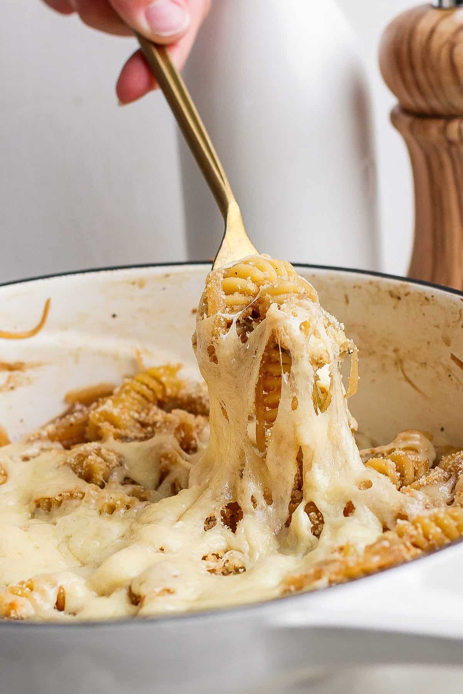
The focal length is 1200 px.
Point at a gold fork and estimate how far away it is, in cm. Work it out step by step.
Location: (200, 150)
Endpoints: (135, 32), (244, 256)
Size in the image = √((244 - 135)² + (256 - 32)²) = 249 px
Real size ≈ 11.5 cm
Distance = focal length · real size / size in the image = 1200 · 11.5 / 249 = 55.4 cm
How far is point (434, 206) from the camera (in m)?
0.652
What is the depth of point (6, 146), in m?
0.781
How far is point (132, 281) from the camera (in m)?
0.584
